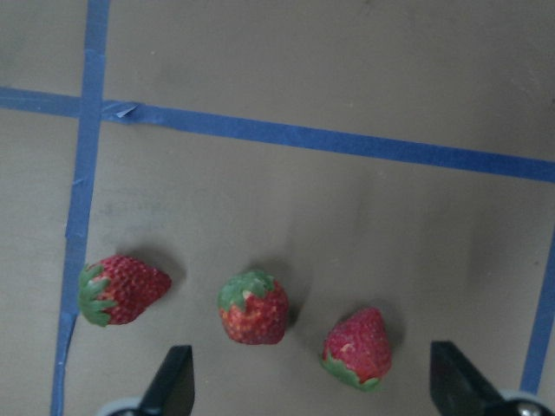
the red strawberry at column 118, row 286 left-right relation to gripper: Left.
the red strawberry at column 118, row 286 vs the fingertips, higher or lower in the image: Higher.
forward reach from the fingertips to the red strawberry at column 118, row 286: 1.4 centimeters.
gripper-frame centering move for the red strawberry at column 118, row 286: 8.1 centimeters to the left and 2.3 centimeters up.
